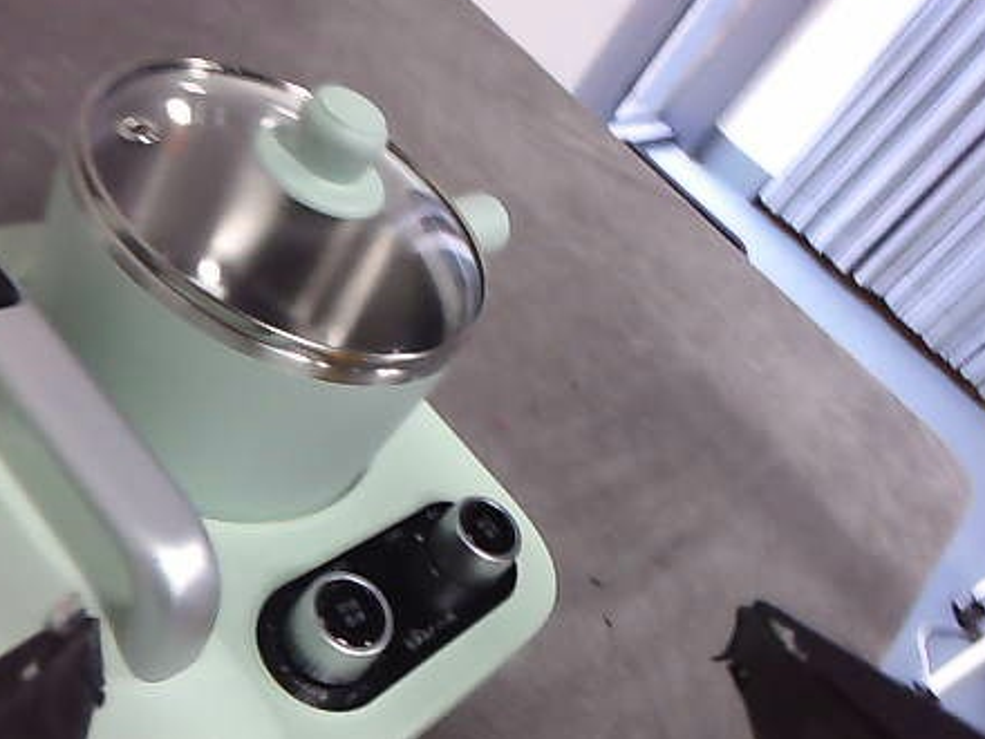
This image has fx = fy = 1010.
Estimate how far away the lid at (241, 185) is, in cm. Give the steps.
Real span ≈ 15.2 cm
Edges: (94, 94), (467, 325)
Span in the image = √((467 − 94)² + (325 − 94)²) = 439 px
Depth = focal length × real span / span in the image = 1010 × 15.2 / 439 = 35.0 cm
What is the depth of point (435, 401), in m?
0.57
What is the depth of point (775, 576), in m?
0.62
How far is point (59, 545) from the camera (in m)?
0.29
